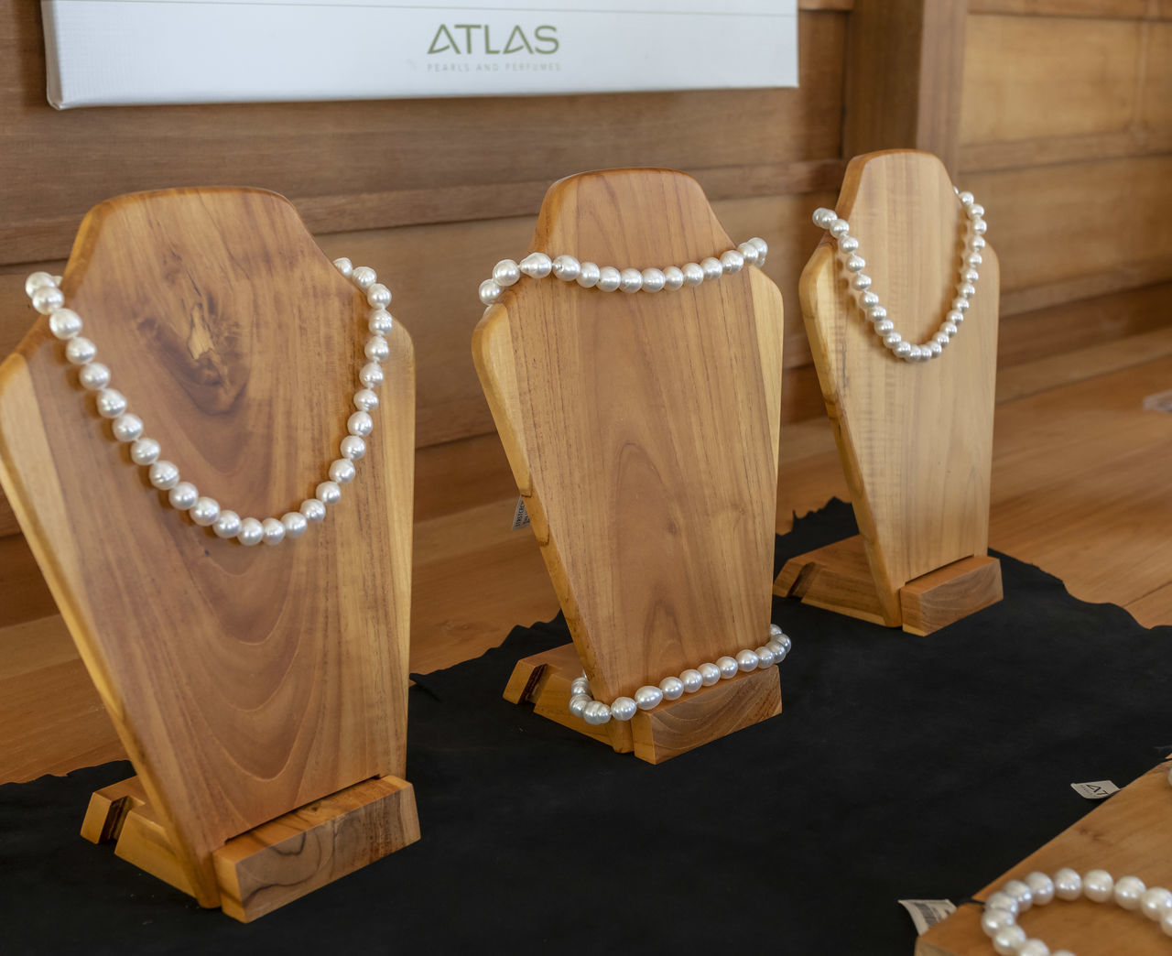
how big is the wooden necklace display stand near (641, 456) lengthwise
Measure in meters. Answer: close to 0.250 m
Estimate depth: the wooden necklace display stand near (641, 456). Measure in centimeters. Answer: I'd estimate 77.5 cm.
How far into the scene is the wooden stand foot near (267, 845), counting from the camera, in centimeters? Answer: 67.4 cm or so.
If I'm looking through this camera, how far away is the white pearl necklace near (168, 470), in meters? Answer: Roughly 0.646 m.
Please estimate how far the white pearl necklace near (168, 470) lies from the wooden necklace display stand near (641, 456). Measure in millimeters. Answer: ~214 mm
